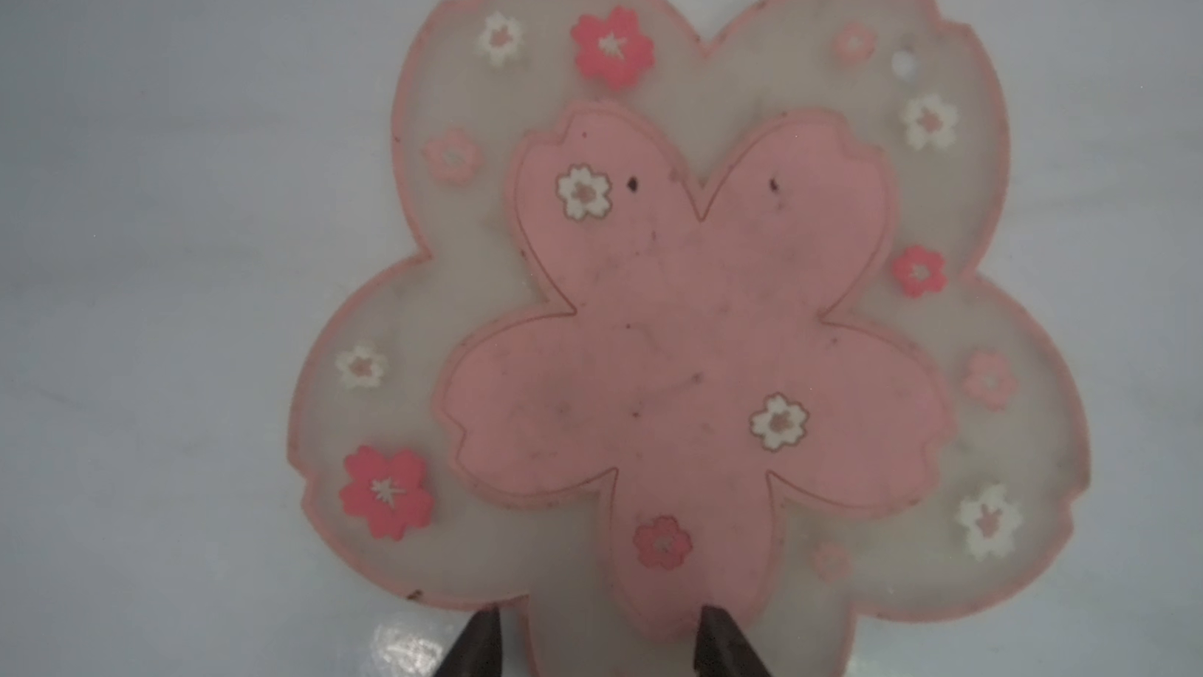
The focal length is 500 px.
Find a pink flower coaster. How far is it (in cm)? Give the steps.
Location: (704, 378)
Edges: (402, 263), (1080, 490)
Size in the image = sqrt((1080 - 402)^2 + (490 - 263)^2) = 715 px
True size ≈ 14.0 cm
Depth = focal length * true size / size in the image = 500 * 14.0 / 715 = 9.8 cm
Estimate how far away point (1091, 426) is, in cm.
9.8
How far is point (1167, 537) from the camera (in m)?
0.099
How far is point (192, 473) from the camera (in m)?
0.097
